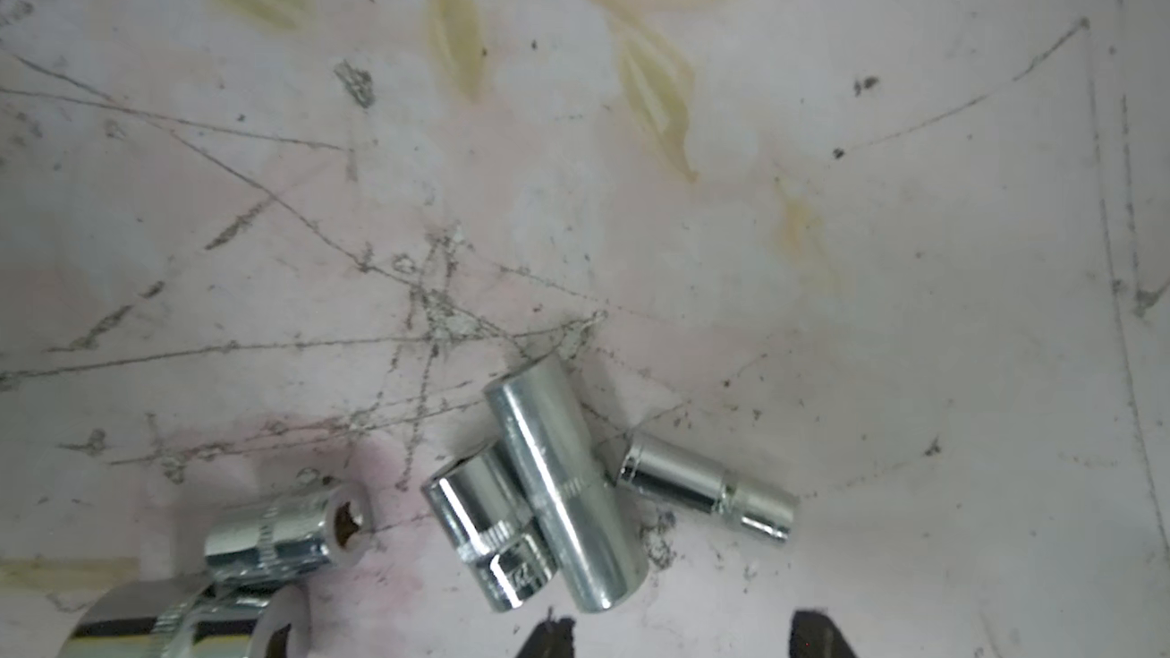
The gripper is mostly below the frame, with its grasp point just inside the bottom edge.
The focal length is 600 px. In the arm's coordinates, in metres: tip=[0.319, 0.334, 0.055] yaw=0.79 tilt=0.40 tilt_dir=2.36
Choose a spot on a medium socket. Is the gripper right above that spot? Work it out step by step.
Medium socket: pixel (568, 489)
Going straight down, the gripper lands at: (678, 538)
Error right in the image ≈ -0.021 m
Error up in the image ≈ 0.016 m
Image right, in the arm's axes = (cos(yaw), sin(yaw)) = (cos(0.79), sin(0.79)) = (0.704, 0.710)
Image up, in the arm's axes = (-sin(yaw), cos(yaw)) = (-0.710, 0.704)
Move = error right * image right + error up * image up = -0.021 * (0.704, 0.710) + 0.016 * (-0.710, 0.704) = (-0.026, -0.004) m
Target = tip + move = (0.319, 0.334) + (-0.026, -0.004) = (0.293, 0.330) m
Distance to move = sqrt((-0.026)^2 + (-0.004)^2) = 0.026 m
Lined up (within 0.02 m)? 0.026 >= 0.02, so no
